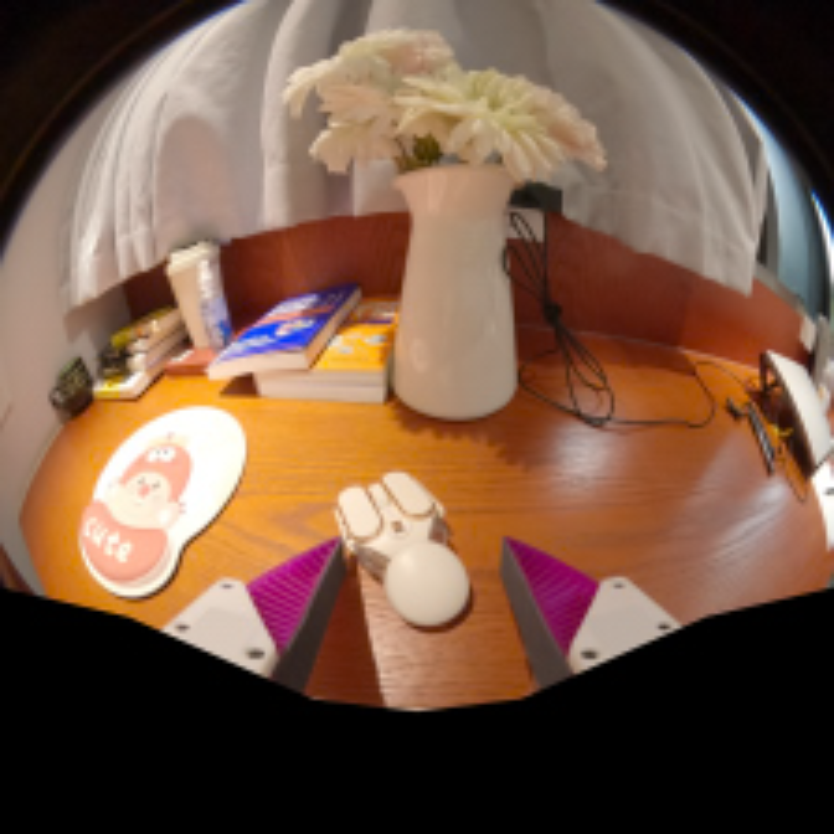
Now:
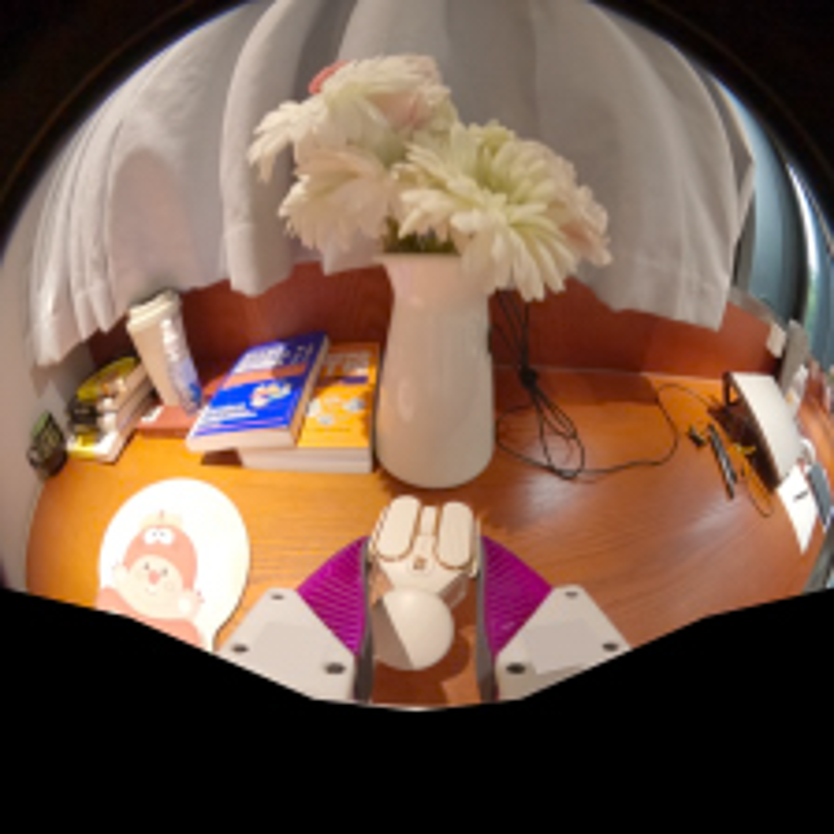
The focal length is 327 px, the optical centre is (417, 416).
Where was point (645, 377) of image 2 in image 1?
[683, 353]
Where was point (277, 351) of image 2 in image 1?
[309, 299]
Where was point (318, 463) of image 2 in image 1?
[331, 390]
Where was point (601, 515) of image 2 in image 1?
[632, 466]
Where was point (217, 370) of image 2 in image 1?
[251, 318]
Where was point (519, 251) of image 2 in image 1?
[500, 133]
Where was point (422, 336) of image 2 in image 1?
[435, 248]
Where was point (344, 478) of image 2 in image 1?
[356, 406]
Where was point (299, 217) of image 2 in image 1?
[324, 147]
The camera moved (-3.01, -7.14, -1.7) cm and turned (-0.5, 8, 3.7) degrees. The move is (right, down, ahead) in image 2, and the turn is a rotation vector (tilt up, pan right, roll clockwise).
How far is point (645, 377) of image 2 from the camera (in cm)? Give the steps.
Match in image 1: (683, 353)
Lens distortion: too large to triangulate
Estimated depth ≈ 50.0 cm
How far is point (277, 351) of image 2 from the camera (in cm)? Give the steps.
Match in image 1: (309, 299)
Lens distortion: too large to triangulate
Estimated depth ≈ 43.0 cm
